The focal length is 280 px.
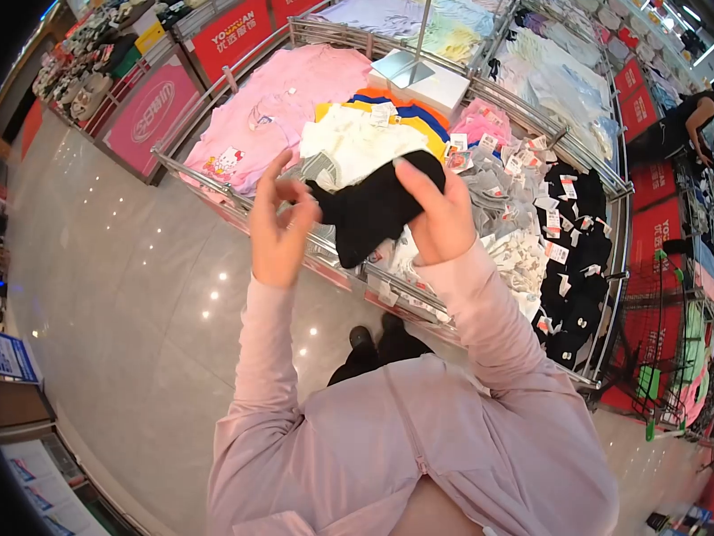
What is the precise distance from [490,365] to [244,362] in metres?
0.302

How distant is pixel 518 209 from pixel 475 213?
0.166 meters

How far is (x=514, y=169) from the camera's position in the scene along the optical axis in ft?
2.315

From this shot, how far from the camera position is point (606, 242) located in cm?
65.8

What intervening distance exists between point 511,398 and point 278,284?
0.302 meters

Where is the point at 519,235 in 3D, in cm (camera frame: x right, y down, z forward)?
(43.3, -8.8, 64.1)

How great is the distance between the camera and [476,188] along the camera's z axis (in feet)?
2.080

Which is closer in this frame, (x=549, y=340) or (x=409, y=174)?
(x=409, y=174)

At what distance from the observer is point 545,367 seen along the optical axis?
0.273 m

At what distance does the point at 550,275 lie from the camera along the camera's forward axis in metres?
0.644

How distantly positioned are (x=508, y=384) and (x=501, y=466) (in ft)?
0.428

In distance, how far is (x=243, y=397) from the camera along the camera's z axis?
1.015ft

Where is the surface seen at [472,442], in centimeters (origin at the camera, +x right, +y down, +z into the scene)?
(10.9, 17.1, 21.0)

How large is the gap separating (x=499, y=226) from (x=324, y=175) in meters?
0.485

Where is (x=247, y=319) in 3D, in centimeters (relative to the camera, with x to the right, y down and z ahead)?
(-12.3, 5.6, 28.7)

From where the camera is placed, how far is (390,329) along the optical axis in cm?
136.0

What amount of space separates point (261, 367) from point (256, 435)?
0.287 feet

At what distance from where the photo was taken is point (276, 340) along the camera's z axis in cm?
29.3

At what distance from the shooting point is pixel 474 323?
270 mm
